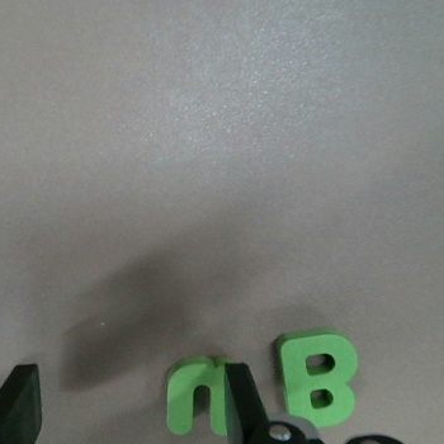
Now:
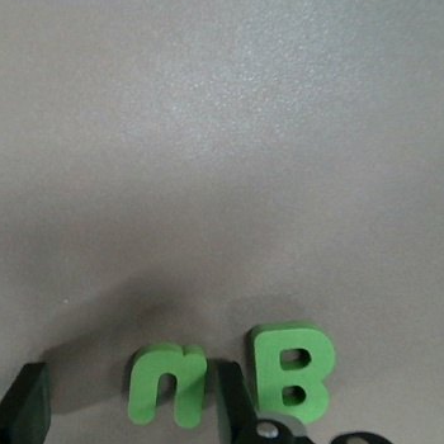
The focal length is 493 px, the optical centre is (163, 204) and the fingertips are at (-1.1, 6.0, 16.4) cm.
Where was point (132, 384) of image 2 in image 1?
[169, 397]
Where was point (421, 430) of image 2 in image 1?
out of view
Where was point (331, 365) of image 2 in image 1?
[355, 368]
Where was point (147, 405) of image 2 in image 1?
[185, 416]
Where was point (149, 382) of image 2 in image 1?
[184, 395]
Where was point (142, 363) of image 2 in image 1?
[177, 377]
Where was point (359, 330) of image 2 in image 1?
[379, 332]
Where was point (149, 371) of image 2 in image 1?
[184, 384]
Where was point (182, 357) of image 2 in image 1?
[213, 369]
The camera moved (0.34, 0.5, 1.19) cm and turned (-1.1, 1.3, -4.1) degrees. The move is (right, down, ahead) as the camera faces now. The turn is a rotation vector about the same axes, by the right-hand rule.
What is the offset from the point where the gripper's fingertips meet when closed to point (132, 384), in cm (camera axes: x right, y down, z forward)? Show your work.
Same point in image 1: (169, 397)
Lens distortion: small
Without the rotation = (169, 397) rotated by (1.1, -1.3, 4.1) degrees = (144, 386)
Disparity in x = 144 - 132 = 12 px
Pixels from centre = 144 - 163 = -19 px
Depth = (focal length * move right - pixels from centre * move ahead) / disparity = (493 * 0.34 - (-19) * 1.19) / 12 = (167.62 - (-22.61)) / 12 = 190.23 / 12 = 15.9 cm
Right of the camera = (x - centre x) * depth / focal length = (132 - 163) * 15.9 / 493 = -1.0 cm
Down from the camera = (y - centre y) * depth / focal length = (384 - 204) * 15.9 / 493 = 5.8 cm
From the fingertips = (right, down, depth) - fingertips = (-1.0, 5.8, 15.9) - (-1.1, 6.0, 16.4) = (0.1, -0.2, -0.5) cm
Between the fingers? yes
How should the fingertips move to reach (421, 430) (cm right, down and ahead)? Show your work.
Same point in image 1: out of view, so can't triangulate
Depth by eye ≈ 16.0 cm
Right of the camera = (x - centre x) * depth / focal length = (421 - 163) * 16.0 / 493 = 8.4 cm
Down from the camera = (y - centre y) * depth / focal length = (430 - 204) * 16.0 / 493 = 7.3 cm
From the fingertips = (right, down, depth) - fingertips = (8.4, 7.3, 16.0) - (-1.1, 6.0, 16.4) = (9.5, 1.3, -0.4) cm
Between the fingers? no
